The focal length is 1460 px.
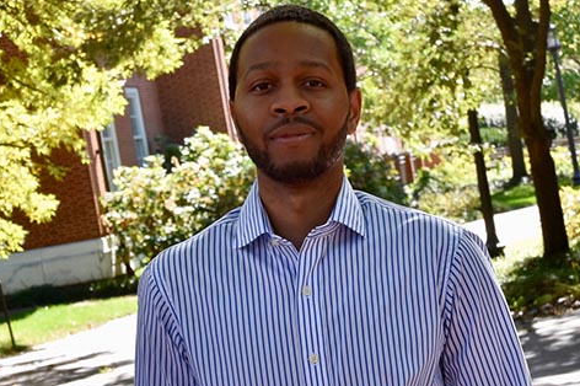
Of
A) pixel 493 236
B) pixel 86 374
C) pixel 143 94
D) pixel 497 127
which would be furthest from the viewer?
pixel 497 127

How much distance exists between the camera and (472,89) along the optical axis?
23.6 meters

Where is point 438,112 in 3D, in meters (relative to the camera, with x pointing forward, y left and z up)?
(24.48, -2.49, 1.35)

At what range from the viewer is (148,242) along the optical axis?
28.6 m

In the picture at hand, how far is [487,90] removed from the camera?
2671 cm

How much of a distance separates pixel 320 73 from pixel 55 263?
25836 millimetres

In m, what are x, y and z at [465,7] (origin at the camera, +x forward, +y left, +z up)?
(23.76, -2.86, 3.02)

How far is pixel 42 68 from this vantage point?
18.7 m

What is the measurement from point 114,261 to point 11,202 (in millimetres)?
8201

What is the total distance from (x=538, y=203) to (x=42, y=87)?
22.9ft

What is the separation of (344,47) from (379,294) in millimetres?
543

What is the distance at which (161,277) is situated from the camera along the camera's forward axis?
297 centimetres

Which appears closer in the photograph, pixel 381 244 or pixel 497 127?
pixel 381 244

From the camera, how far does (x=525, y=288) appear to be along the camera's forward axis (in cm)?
1758

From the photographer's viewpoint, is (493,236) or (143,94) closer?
(493,236)

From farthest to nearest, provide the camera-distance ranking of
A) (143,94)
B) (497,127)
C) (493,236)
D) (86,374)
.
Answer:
(497,127)
(143,94)
(493,236)
(86,374)

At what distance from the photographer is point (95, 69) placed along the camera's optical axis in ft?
65.2

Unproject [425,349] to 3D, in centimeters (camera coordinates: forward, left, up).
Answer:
(283, -26, -30)

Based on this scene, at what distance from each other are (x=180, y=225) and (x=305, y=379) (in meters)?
26.3

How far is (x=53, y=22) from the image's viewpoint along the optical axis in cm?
1905

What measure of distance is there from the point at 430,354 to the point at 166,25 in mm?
16637

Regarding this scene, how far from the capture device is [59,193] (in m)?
28.9
